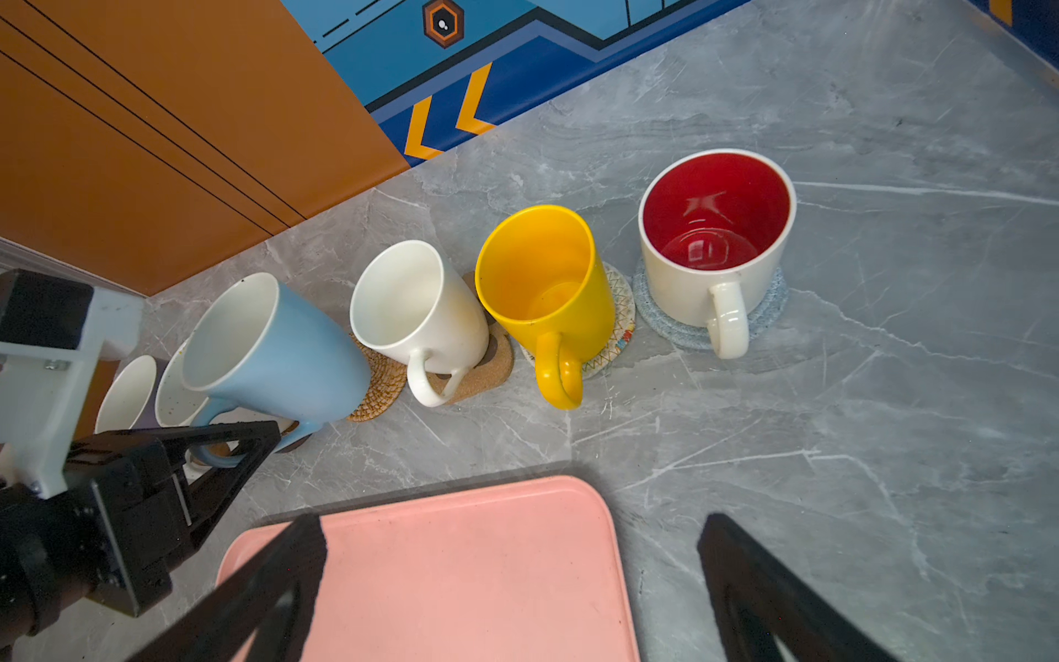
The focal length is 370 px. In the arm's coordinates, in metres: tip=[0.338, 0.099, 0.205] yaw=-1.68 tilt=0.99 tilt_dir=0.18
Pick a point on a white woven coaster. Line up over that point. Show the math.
White woven coaster: pixel (621, 320)
Going straight down, the gripper lands at: (625, 521)
Error right in the picture ≈ 0.017 m
Error up in the picture ≈ 0.137 m
Picture right, in the arm's axes = (cos(yaw), sin(yaw)) = (cos(-1.68), sin(-1.68)) = (-0.109, -0.994)
Picture up, in the arm's axes = (-sin(yaw), cos(yaw)) = (0.994, -0.109)
Move = error right × picture right + error up × picture up = 0.017 × (-0.109, -0.994) + 0.137 × (0.994, -0.109) = (0.134, -0.032) m
New position = tip + move = (0.338, 0.099) + (0.134, -0.032) = (0.472, 0.067) m
Length of the move = √(0.134² + (-0.032)²) = 0.138 m
Lined up before moving (within 0.02 m)? 0.138 ≥ 0.02, so no
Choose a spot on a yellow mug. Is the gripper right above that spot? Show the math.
Yellow mug: pixel (544, 281)
Going straight down, the gripper lands at: (625, 521)
Error right in the picture ≈ -0.038 m
Error up in the picture ≈ 0.168 m
Picture right, in the arm's axes = (cos(yaw), sin(yaw)) = (cos(-1.68), sin(-1.68)) = (-0.109, -0.994)
Picture up, in the arm's axes = (-sin(yaw), cos(yaw)) = (0.994, -0.109)
Move = error right × picture right + error up × picture up = -0.038 × (-0.109, -0.994) + 0.168 × (0.994, -0.109) = (0.171, 0.019) m
New position = tip + move = (0.338, 0.099) + (0.171, 0.019) = (0.509, 0.118) m
Length of the move = √(0.171² + 0.019²) = 0.172 m
Lined up (within 0.02 m)? 0.172 ≥ 0.02, so no
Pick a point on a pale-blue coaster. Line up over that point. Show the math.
Pale-blue coaster: pixel (771, 306)
Going straight down, the gripper lands at: (625, 521)
Error right in the picture ≈ 0.120 m
Error up in the picture ≈ 0.127 m
Picture right, in the arm's axes = (cos(yaw), sin(yaw)) = (cos(-1.68), sin(-1.68)) = (-0.109, -0.994)
Picture up, in the arm's axes = (-sin(yaw), cos(yaw)) = (0.994, -0.109)
Move = error right × picture right + error up × picture up = 0.120 × (-0.109, -0.994) + 0.127 × (0.994, -0.109) = (0.113, -0.133) m
New position = tip + move = (0.338, 0.099) + (0.113, -0.133) = (0.451, -0.034) m
Length of the move = √(0.113² + (-0.133)²) = 0.175 m
Lined up before moving (within 0.02 m)? 0.175 ≥ 0.02, so no
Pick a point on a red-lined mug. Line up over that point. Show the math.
Red-lined mug: pixel (716, 229)
Going straight down, the gripper lands at: (625, 521)
Error right in the picture ≈ 0.096 m
Error up in the picture ≈ 0.183 m
Picture right, in the arm's axes = (cos(yaw), sin(yaw)) = (cos(-1.68), sin(-1.68)) = (-0.109, -0.994)
Picture up, in the arm's axes = (-sin(yaw), cos(yaw)) = (0.994, -0.109)
Move = error right × picture right + error up × picture up = 0.096 × (-0.109, -0.994) + 0.183 × (0.994, -0.109) = (0.171, -0.115) m
New position = tip + move = (0.338, 0.099) + (0.171, -0.115) = (0.509, -0.016) m
Length of the move = √(0.171² + (-0.115)²) = 0.206 m
Lined up before moving (within 0.02 m)? 0.206 ≥ 0.02, so no
